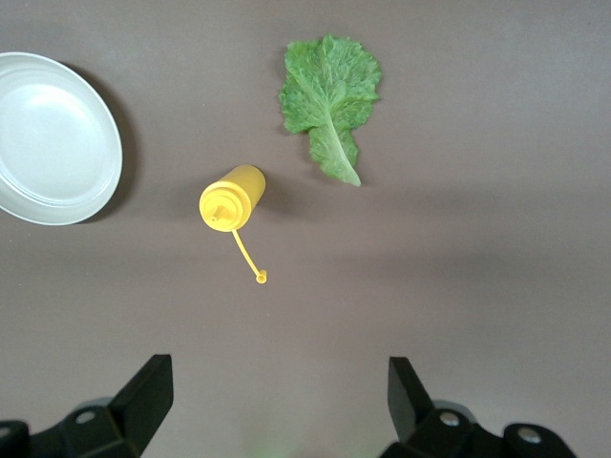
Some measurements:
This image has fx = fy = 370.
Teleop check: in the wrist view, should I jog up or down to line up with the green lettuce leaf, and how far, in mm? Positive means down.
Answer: -183
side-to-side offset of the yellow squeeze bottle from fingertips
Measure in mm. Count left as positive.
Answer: +59
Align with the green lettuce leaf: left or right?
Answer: right
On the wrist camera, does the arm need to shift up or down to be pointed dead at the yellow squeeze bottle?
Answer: up
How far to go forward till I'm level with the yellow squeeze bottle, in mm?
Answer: 172
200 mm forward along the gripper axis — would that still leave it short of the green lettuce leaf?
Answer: yes
